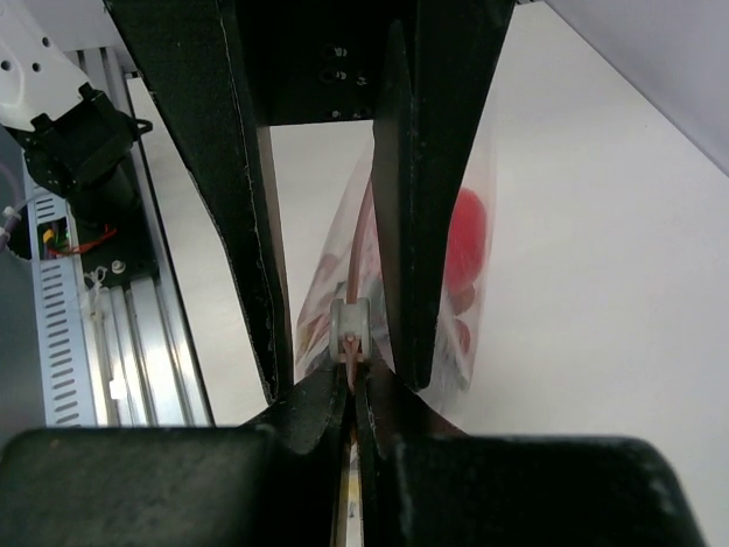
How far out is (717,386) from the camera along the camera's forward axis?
450 mm

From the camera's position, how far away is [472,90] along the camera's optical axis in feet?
0.271

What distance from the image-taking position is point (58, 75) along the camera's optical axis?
14.45 inches

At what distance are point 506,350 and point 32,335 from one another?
1.513 feet

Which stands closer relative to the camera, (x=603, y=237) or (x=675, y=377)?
(x=675, y=377)

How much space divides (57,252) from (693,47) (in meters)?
0.841

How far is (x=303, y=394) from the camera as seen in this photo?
0.092 meters

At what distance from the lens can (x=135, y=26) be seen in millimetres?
72

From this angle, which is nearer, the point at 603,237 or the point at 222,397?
the point at 222,397

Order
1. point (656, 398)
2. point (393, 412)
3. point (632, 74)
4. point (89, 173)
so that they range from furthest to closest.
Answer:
1. point (632, 74)
2. point (656, 398)
3. point (89, 173)
4. point (393, 412)

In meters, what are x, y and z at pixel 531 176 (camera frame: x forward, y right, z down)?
(0.583, 0.213, -0.124)

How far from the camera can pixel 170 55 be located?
0.242 feet

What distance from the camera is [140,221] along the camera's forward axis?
1.630 ft

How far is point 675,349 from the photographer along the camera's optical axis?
469 millimetres

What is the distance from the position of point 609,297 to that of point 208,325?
0.425 metres

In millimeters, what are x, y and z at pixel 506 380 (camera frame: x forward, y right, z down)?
(439, 138, 104)

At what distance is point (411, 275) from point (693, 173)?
682mm

